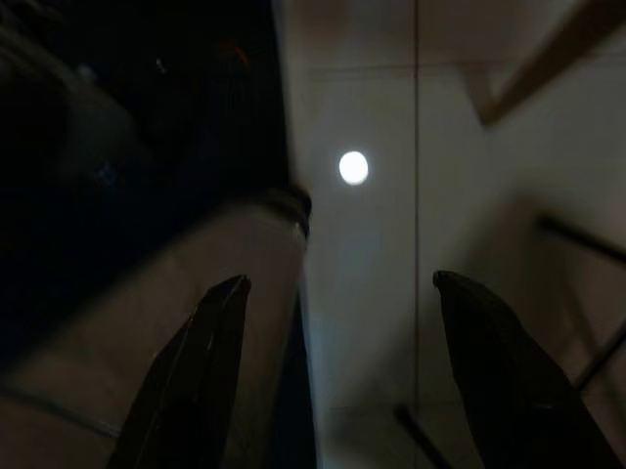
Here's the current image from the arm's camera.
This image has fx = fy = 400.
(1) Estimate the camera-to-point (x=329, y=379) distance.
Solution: Approximately 63.1 centimeters
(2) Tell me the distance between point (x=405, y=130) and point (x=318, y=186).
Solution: Approximately 14.9 centimeters
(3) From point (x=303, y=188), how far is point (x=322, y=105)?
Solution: Approximately 12.1 centimeters
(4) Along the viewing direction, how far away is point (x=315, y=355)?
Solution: Approximately 62.7 centimeters
